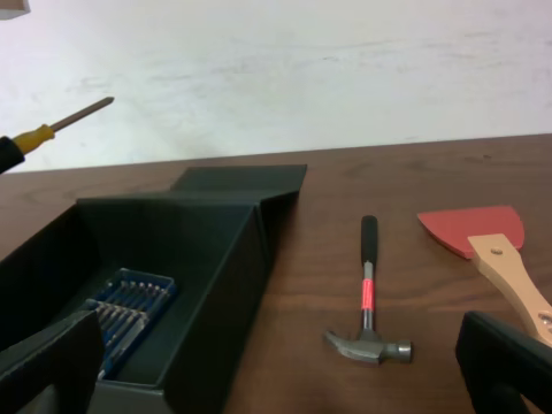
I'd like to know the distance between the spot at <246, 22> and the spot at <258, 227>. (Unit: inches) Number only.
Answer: 13.3
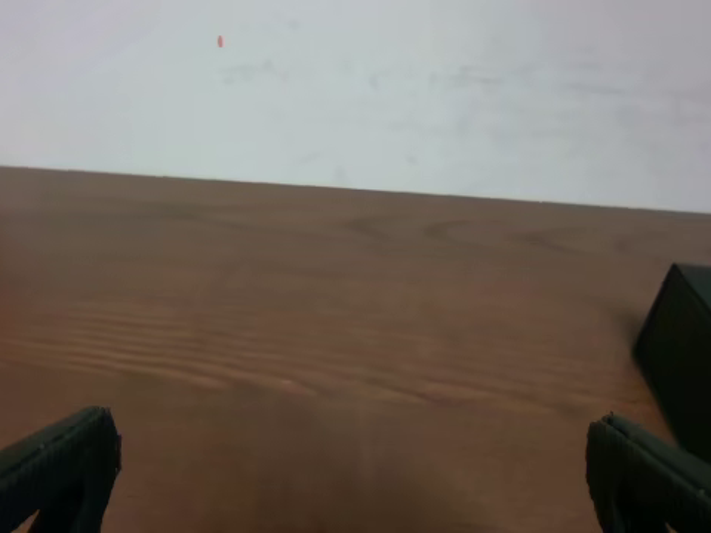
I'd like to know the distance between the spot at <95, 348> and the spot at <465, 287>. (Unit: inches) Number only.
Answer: 12.2
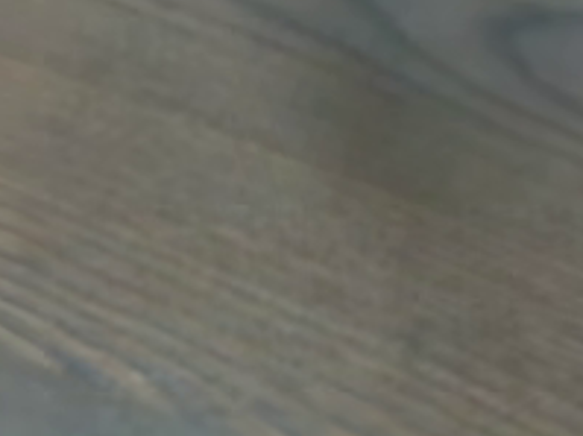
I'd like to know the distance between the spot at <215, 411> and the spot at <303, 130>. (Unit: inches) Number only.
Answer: 6.0
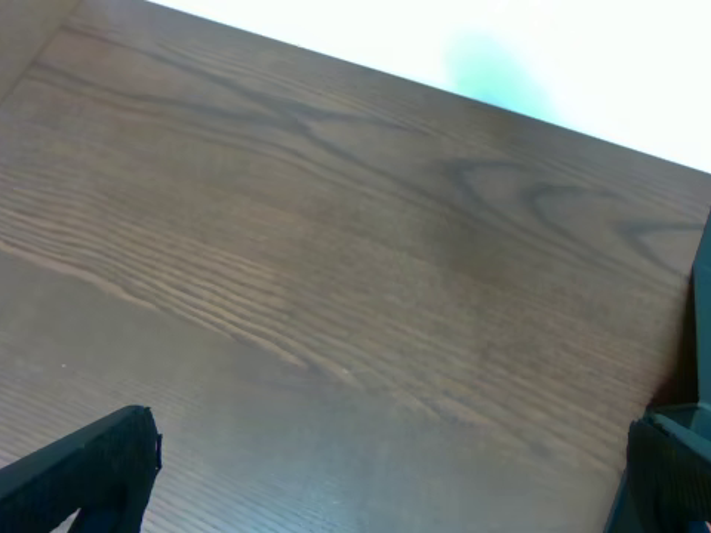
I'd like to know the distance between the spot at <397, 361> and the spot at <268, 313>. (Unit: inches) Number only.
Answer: 5.4
